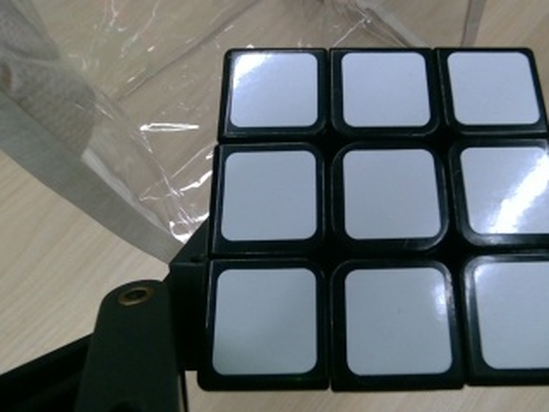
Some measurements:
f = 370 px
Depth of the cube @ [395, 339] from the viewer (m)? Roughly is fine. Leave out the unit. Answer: 0.06
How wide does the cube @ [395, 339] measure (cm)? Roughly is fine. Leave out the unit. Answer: 2
